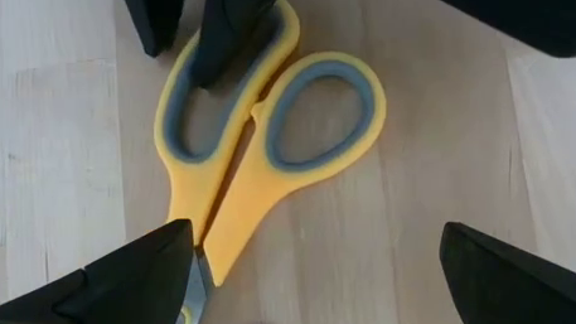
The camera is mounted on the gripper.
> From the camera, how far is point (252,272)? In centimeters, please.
14.0 cm
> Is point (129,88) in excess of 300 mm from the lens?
no
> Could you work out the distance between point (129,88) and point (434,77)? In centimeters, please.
11.1 cm
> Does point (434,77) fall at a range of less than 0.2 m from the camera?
yes
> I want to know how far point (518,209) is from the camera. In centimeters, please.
13.7 cm
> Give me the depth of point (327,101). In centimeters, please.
14.5 cm
